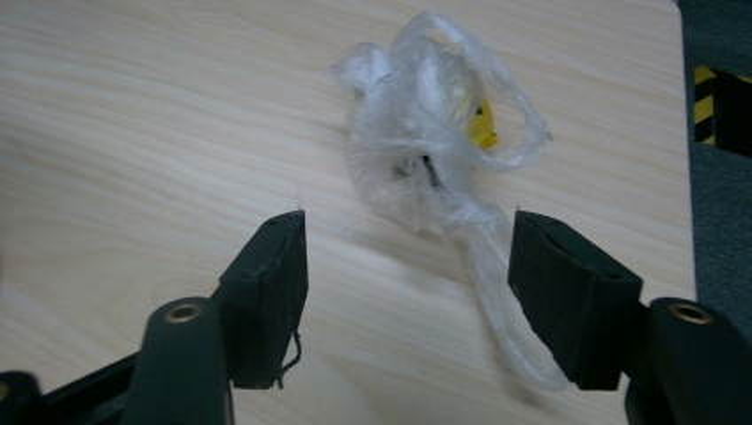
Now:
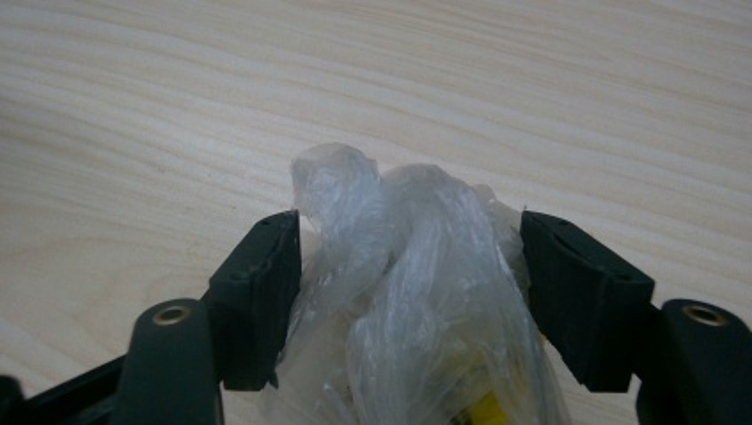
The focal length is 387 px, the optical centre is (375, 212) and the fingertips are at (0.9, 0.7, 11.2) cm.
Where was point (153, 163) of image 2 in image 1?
[163, 192]
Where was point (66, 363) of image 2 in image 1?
[94, 346]
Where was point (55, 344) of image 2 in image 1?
[86, 331]
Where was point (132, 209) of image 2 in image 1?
[145, 228]
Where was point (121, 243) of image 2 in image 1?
[137, 254]
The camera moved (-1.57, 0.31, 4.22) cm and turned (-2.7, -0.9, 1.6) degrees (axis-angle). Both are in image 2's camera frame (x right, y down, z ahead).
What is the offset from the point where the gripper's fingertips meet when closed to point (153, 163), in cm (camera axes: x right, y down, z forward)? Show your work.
In image 1: (163, 192)
Lens distortion: small
Without the rotation = (163, 192) rotated by (2.7, 0.9, -1.6) degrees = (169, 180)
Disparity in y = 180 − 163 = 17 px
Pixels from centre = 180 − 212 = -32 px
Depth = (focal length × move down − pixels from centre × move ahead) ÷ disparity = (387 × 0.31 − (-32) × 4.22) ÷ 17 = (119.97 − (-135.04)) ÷ 17 = 255.01 ÷ 17 = 15.0 cm
Right of the camera = (x − centre x) × depth ÷ focal length = (153 − 375) × 15.0 ÷ 387 = -8.6 cm
Down from the camera = (y − centre y) × depth ÷ focal length = (163 − 212) × 15.0 ÷ 387 = -1.9 cm
Offset = (right, down, depth) − fingertips = (-8.6, -1.9, 15.0) − (0.9, 0.7, 11.2) = (-9.5, -2.6, 3.8) cm
If I closed now, would that point be between the fingertips? no
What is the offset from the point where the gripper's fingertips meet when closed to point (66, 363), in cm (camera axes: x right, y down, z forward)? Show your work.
In image 1: (94, 346)
Lens distortion: small
Without the rotation = (94, 346) rotated by (2.7, 0.9, -1.6) degrees = (111, 332)
Disparity in x = 111 − 66 = 45 px
Pixels from centre = 111 − 375 = -264 px
Depth = (focal length × move right − pixels from centre × move ahead) ÷ disparity = (387 × (-1.57) − (-264) × 4.22) ÷ 45 = (-607.59 − (-1114.08)) ÷ 45 = 506.49 ÷ 45 = 11.3 cm
Right of the camera = (x − centre x) × depth ÷ focal length = (66 − 375) × 11.3 ÷ 387 = -9.0 cm
Down from the camera = (y − centre y) × depth ÷ focal length = (363 − 212) × 11.3 ÷ 387 = 4.4 cm
Offset = (right, down, depth) − fingertips = (-9.0, 4.4, 11.3) − (0.9, 0.7, 11.2) = (-9.9, 3.7, 0.1) cm
If I closed now, would that point be between the fingertips? no
